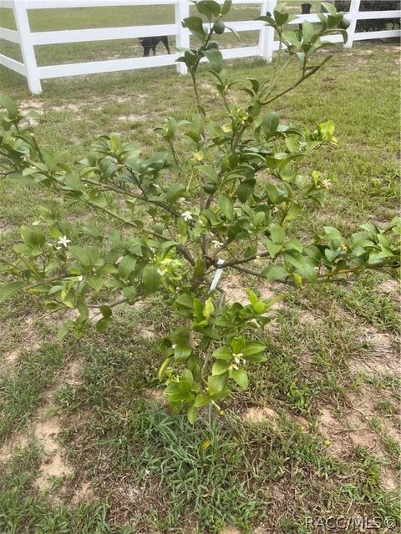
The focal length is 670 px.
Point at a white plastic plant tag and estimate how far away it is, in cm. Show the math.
Pixel: (216, 275)
Endpoints: (209, 292), (222, 259)
Span in pixels = sqrt((222 - 209)**2 + (292 - 259)**2) = 35 px
Actual span ~ 9.5 cm
Depth = focal length * actual span / span in pixels = 670 * 9.5 / 35 = 181.9 cm
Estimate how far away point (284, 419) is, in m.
1.924
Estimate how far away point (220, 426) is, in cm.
189.6
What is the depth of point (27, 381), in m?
2.055
